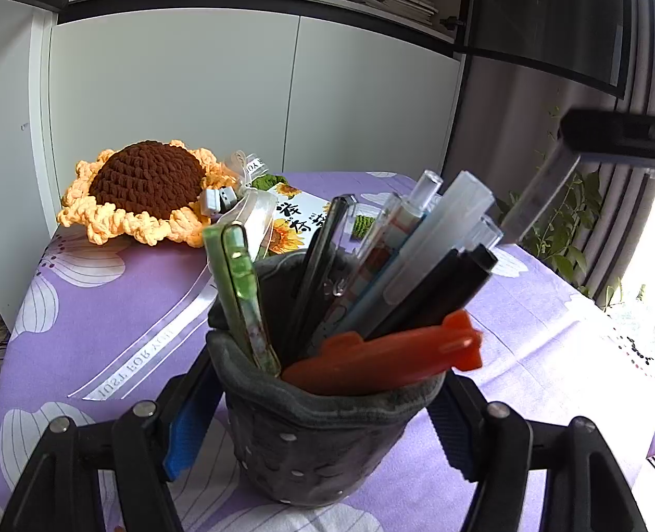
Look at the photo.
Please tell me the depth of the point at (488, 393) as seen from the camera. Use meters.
0.190m
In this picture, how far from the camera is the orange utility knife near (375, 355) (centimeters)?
6.9cm
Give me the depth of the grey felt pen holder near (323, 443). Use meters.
0.073m
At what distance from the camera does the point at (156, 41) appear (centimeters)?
42.9cm
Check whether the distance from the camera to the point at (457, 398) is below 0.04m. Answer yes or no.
no
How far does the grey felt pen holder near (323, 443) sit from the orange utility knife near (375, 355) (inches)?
1.1in
